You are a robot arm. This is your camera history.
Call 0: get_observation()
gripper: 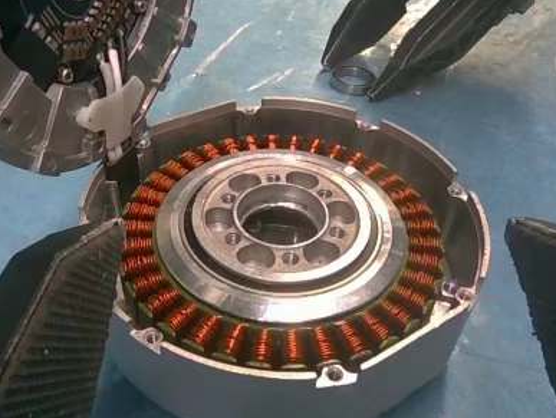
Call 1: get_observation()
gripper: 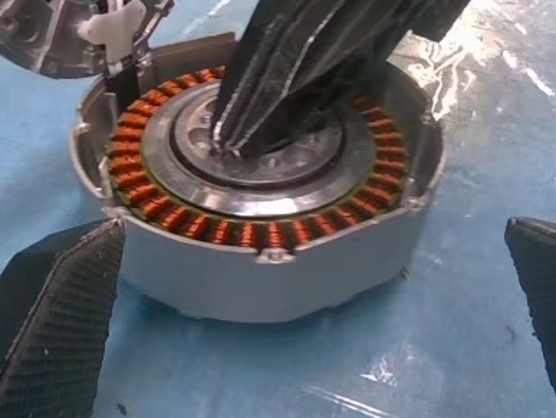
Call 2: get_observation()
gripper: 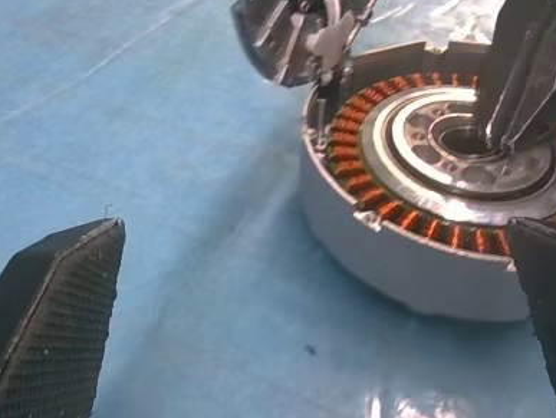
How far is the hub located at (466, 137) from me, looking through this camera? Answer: 155 mm
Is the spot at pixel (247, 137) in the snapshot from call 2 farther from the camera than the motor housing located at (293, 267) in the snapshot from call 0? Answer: yes
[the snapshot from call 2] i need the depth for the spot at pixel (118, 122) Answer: 222 mm
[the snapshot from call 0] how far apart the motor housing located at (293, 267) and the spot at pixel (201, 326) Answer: 24 mm
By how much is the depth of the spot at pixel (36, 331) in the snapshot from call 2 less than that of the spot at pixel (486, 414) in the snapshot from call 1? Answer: 66 mm
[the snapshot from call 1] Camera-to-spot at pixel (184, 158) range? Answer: 133 mm
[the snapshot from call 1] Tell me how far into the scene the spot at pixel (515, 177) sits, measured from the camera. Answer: 202 mm
